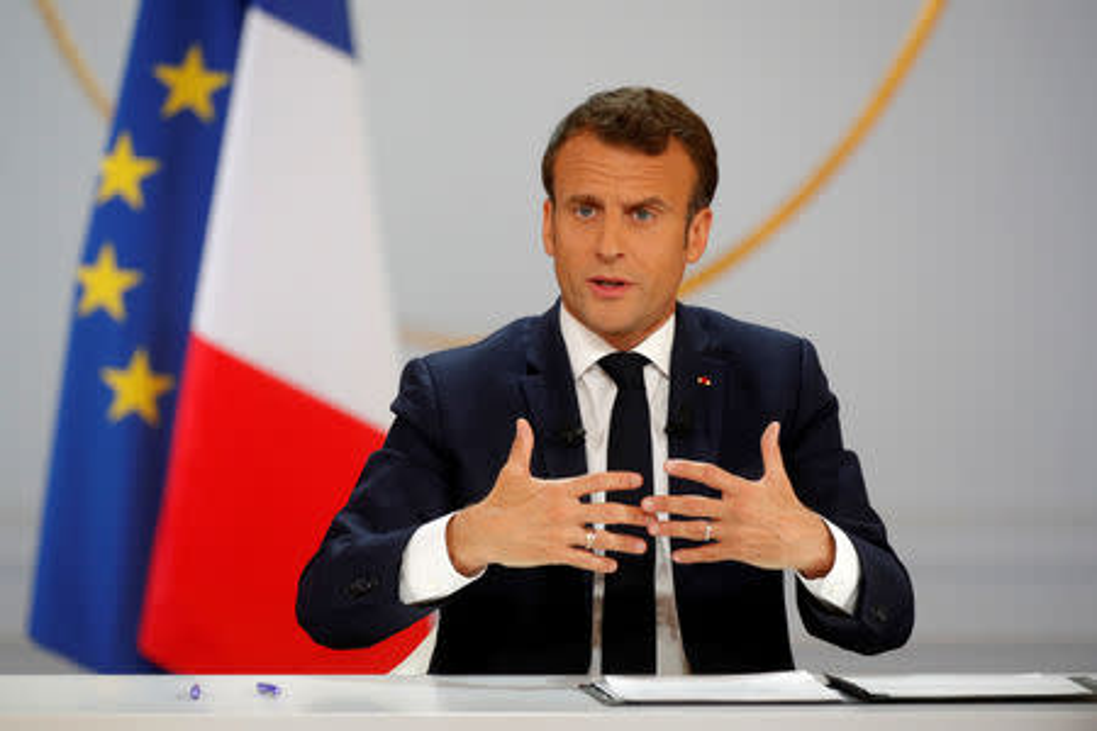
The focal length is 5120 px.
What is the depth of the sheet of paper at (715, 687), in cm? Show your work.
Endpoints: (585, 687), (830, 687)
Physical size ~ 20.3 cm
Apparent size = 830 - 585 = 245 px
Depth = focal length * physical size / apparent size = 5120 * 20.3 / 245 = 424.2 cm
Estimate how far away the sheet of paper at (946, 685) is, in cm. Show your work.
Endpoints: (836, 688), (1096, 685)
Physical size ~ 21.8 cm
Apparent size = sqrt((1096 - 836)**2 + (688 - 685)**2) = 260 px
Depth = focal length * physical size / apparent size = 5120 * 21.8 / 260 = 429.3 cm
